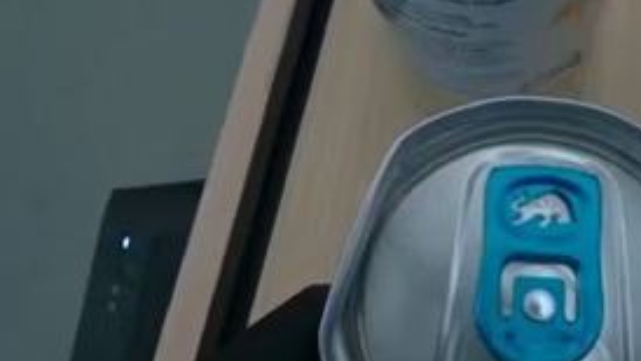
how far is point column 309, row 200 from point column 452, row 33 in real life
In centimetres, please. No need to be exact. I get 10 centimetres.
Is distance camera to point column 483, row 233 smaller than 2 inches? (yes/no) No
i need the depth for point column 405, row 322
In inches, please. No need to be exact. It's 3 inches away.
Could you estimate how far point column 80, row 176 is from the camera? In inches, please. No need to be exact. I'd estimate 45 inches.
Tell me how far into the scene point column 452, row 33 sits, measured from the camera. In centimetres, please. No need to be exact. 14 centimetres.
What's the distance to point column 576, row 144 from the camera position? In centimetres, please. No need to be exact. That's 9 centimetres.
